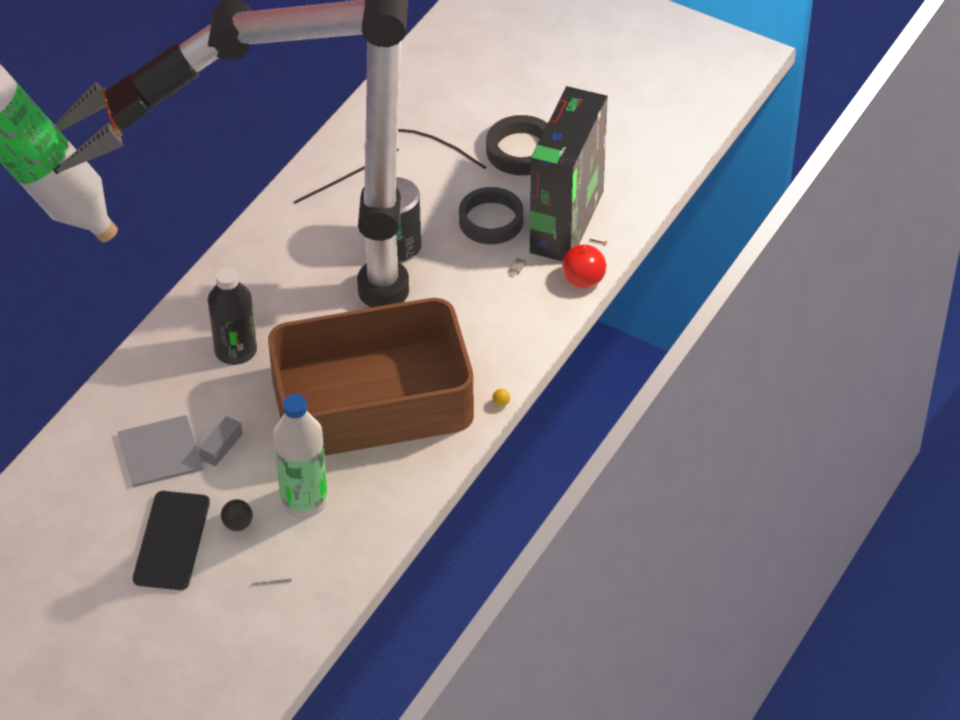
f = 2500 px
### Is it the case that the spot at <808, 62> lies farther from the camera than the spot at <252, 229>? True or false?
True

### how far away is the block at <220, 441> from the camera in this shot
11.1 feet

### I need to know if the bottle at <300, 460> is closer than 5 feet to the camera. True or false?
False

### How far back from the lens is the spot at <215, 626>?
10.6 feet

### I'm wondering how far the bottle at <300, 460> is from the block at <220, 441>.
0.6 feet

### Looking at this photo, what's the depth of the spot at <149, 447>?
11.2 feet

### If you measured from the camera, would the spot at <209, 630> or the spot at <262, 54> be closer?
The spot at <209, 630>

